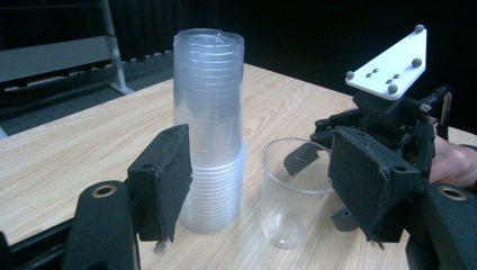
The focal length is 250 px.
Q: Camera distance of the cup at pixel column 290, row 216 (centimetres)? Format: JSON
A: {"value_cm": 20.8}
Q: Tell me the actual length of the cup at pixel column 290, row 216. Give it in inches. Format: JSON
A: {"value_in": 4.1}
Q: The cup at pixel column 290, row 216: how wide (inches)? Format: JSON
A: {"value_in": 2.2}
